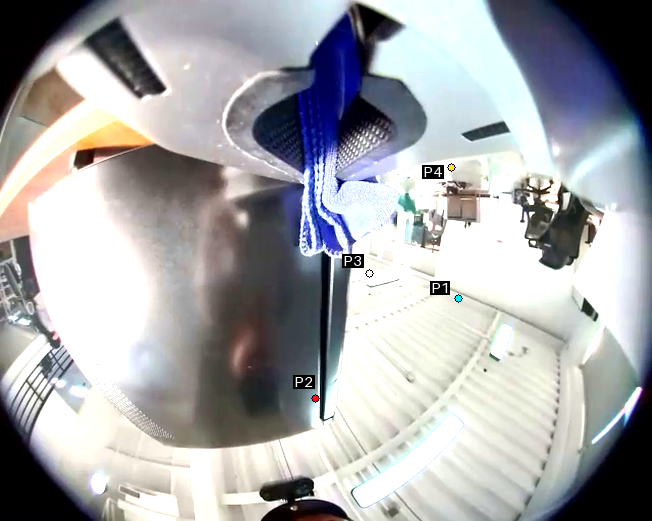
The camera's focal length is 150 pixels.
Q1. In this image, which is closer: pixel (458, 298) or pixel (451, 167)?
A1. pixel (451, 167)

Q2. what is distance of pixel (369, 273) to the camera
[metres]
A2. about 5.22 m

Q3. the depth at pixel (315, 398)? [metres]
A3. about 0.18 m

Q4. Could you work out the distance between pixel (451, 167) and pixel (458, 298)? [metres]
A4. about 3.60 m

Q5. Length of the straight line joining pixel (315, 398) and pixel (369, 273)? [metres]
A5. about 5.33 m

